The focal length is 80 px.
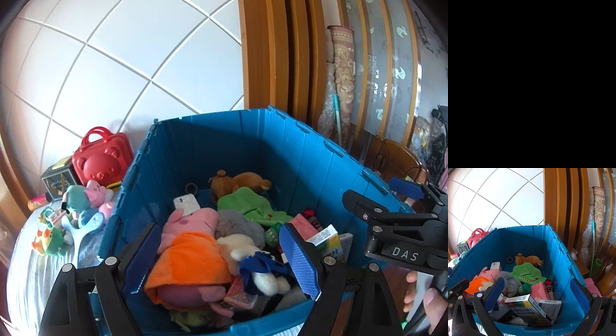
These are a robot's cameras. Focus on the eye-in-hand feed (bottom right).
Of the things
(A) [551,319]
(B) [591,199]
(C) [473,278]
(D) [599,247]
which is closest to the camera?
(A) [551,319]

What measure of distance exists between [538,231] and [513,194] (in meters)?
0.515

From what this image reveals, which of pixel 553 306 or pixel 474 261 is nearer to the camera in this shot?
pixel 553 306

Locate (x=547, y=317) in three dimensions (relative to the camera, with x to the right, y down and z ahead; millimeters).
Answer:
(40, 187, 166)

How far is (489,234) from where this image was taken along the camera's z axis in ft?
1.456

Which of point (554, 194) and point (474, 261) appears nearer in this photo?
point (474, 261)

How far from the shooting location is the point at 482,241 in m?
0.374

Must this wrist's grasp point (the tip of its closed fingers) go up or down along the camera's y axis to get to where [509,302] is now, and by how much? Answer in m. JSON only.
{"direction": "down", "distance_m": 0.089}

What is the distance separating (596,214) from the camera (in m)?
0.639

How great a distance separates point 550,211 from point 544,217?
0.267 feet

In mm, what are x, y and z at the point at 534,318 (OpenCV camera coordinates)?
(3, 190, 170)

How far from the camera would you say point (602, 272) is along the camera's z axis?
648 millimetres

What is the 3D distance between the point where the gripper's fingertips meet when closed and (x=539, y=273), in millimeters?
391

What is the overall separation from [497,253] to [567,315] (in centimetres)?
53.1

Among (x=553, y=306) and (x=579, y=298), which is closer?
(x=579, y=298)

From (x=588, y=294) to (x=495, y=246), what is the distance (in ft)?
1.785

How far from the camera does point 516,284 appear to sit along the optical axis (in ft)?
1.004

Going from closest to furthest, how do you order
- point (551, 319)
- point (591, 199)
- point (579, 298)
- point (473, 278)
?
point (579, 298)
point (551, 319)
point (473, 278)
point (591, 199)

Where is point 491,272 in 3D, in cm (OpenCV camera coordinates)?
(-17.2, 8.6, 29.3)

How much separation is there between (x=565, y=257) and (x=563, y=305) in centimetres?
14.3

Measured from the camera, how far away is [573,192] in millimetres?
519

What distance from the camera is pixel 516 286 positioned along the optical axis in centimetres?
29.7

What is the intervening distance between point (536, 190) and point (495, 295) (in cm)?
89.2

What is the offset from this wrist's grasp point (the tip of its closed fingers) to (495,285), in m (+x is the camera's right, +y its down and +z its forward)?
(-0.054, -0.001, -0.043)

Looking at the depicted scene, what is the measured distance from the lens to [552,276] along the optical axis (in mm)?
329

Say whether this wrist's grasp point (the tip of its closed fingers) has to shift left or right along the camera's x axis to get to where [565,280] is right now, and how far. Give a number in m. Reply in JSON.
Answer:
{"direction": "right", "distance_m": 0.083}

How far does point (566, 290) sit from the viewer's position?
0.587ft
